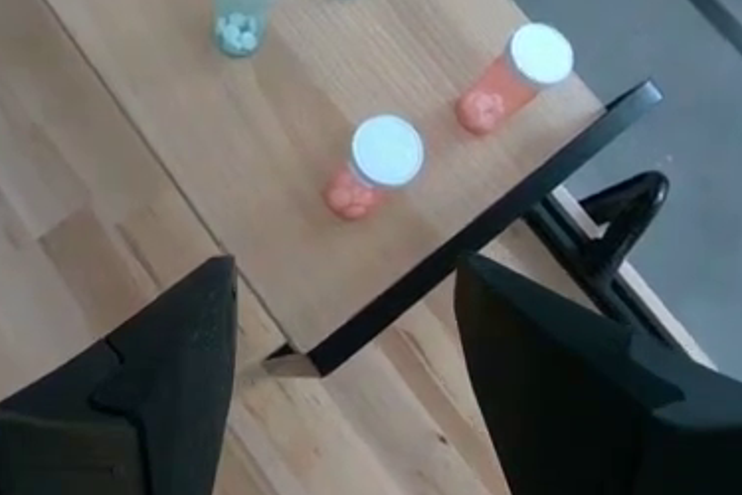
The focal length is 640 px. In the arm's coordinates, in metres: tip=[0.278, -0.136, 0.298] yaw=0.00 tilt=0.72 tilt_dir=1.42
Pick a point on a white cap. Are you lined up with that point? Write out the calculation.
White cap: pixel (386, 137)
Where the gripper would land if lowered straight down: (250, 368)
Error right in the picture ≈ 0.035 m
Error up in the picture ≈ 0.070 m
Picture right, in the arm's axes = (cos(yaw), sin(yaw)) = (cos(0.00), sin(0.00)) = (1.000, 0.000)
Picture up, in the arm's axes = (-sin(yaw), cos(yaw)) = (0.000, 1.000)
Move = error right × picture right + error up × picture up = 0.035 × (1.000, 0.000) + 0.070 × (0.000, 1.000) = (0.035, 0.070) m
New position = tip + move = (0.278, -0.136) + (0.035, 0.070) = (0.313, -0.066) m
Length of the move = √(0.035² + 0.070²) = 0.078 m
Lined up (within 0.02 m)? 0.078 ≥ 0.02, so no
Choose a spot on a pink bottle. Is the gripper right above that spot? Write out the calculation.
Pink bottle: pixel (531, 68)
Where the gripper would land if lowered straight down: (250, 368)
Error right in the picture ≈ 0.094 m
Error up in the picture ≈ 0.103 m
Picture right, in the arm's axes = (cos(yaw), sin(yaw)) = (cos(0.00), sin(0.00)) = (1.000, 0.000)
Picture up, in the arm's axes = (-sin(yaw), cos(yaw)) = (0.000, 1.000)
Move = error right × picture right + error up × picture up = 0.094 × (1.000, 0.000) + 0.103 × (0.000, 1.000) = (0.094, 0.103) m
New position = tip + move = (0.278, -0.136) + (0.094, 0.103) = (0.372, -0.033) m
Length of the move = √(0.094² + 0.103²) = 0.139 m
Lined up (within 0.02 m)? 0.139 ≥ 0.02, so no
